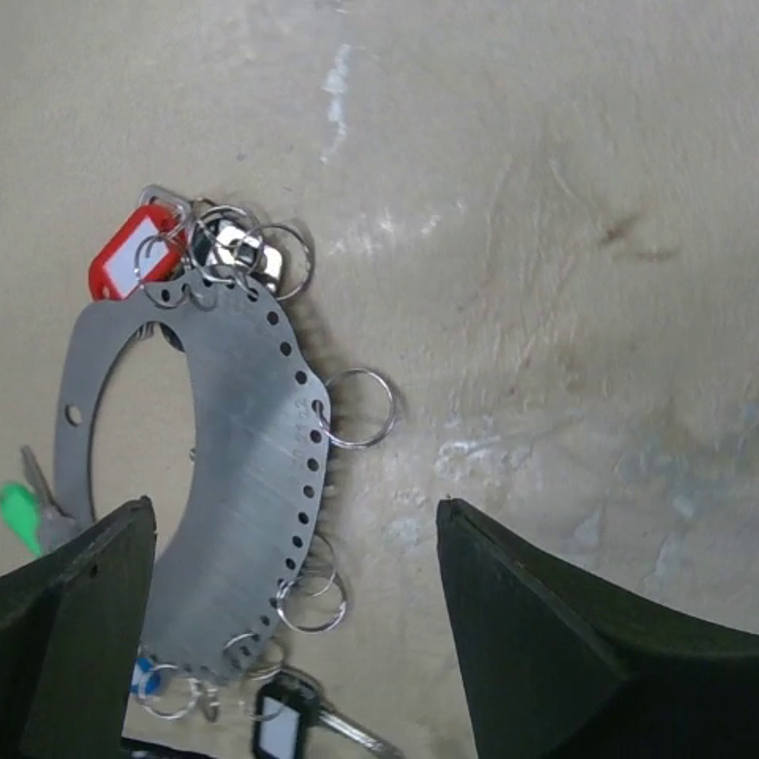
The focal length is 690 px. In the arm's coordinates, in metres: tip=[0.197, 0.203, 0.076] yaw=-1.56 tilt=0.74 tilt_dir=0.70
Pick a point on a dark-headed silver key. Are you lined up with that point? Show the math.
Dark-headed silver key: pixel (294, 707)
Where the gripper would land, going straight down: (409, 428)
Gap right in the picture ~ -0.038 m
Gap up in the picture ~ -0.112 m
Picture right, in the arm's axes = (cos(yaw), sin(yaw)) = (cos(-1.56), sin(-1.56)) = (0.011, -1.000)
Picture up, in the arm's axes = (-sin(yaw), cos(yaw)) = (1.000, 0.011)
Move = gap right * picture right + gap up * picture up = -0.038 * (0.011, -1.000) + (-0.112) * (1.000, 0.011) = (-0.112, 0.037) m
New position = tip + move = (0.197, 0.203) + (-0.112, 0.037) = (0.085, 0.240) m
Distance to move = sqrt((-0.112)**2 + 0.037**2) = 0.118 m
Lined up (within 0.02 m)? 0.118 >= 0.02, so no
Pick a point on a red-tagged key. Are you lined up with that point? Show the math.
Red-tagged key: pixel (113, 280)
Where the gripper would land, going straight down: (409, 428)
Gap right in the picture ~ -0.109 m
Gap up in the picture ~ 0.037 m
Picture right, in the arm's axes = (cos(yaw), sin(yaw)) = (cos(-1.56), sin(-1.56)) = (0.011, -1.000)
Picture up, in the arm's axes = (-sin(yaw), cos(yaw)) = (1.000, 0.011)
Move = gap right * picture right + gap up * picture up = -0.109 * (0.011, -1.000) + 0.037 * (1.000, 0.011) = (0.036, 0.109) m
New position = tip + move = (0.197, 0.203) + (0.036, 0.109) = (0.233, 0.312) m
Distance to move = sqrt(0.036**2 + 0.109**2) = 0.115 m
Lined up (within 0.02 m)? 0.115 >= 0.02, so no
